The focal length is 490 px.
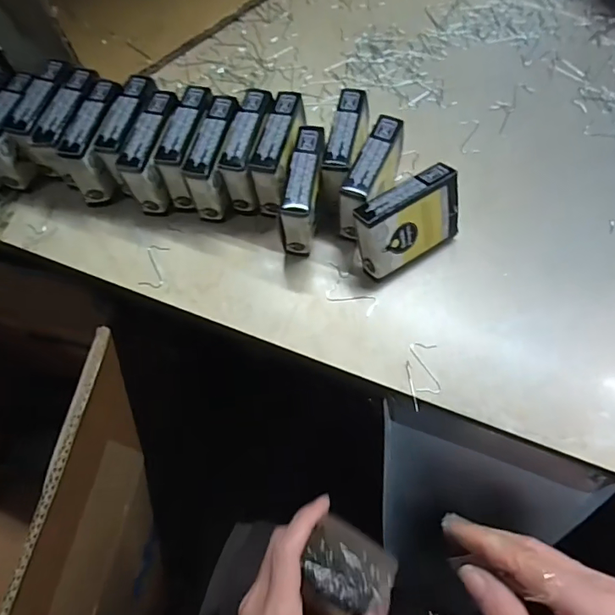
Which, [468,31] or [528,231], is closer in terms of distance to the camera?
[528,231]

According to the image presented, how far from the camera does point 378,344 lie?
13.14 inches

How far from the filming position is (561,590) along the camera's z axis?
0.781ft

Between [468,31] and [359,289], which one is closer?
[359,289]

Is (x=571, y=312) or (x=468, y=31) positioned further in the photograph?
(x=468, y=31)

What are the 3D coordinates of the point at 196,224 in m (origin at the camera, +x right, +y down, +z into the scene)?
(-0.086, -0.065, 0.380)

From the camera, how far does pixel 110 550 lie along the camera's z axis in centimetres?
44.9

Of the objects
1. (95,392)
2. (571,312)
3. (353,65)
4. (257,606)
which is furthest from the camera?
(353,65)

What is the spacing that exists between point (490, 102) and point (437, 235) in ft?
0.527

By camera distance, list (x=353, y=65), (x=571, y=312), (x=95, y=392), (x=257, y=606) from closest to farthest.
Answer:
1. (x=257, y=606)
2. (x=571, y=312)
3. (x=95, y=392)
4. (x=353, y=65)

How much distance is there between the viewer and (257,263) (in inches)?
14.30

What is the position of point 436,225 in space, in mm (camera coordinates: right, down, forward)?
(89, -56, 336)

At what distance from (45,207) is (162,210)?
100 millimetres

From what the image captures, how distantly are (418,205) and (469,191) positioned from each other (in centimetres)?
8.8

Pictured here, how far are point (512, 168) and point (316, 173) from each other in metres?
0.171

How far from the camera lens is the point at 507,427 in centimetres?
30.8

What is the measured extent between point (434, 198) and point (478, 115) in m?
0.143

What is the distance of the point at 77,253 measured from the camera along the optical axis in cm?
37.1

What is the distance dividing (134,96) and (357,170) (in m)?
0.176

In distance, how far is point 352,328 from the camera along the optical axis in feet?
1.112

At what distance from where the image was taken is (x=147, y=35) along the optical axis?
458 millimetres

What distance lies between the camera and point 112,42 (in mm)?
451

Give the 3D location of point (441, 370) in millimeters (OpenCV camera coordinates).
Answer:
(89, 42, 324)
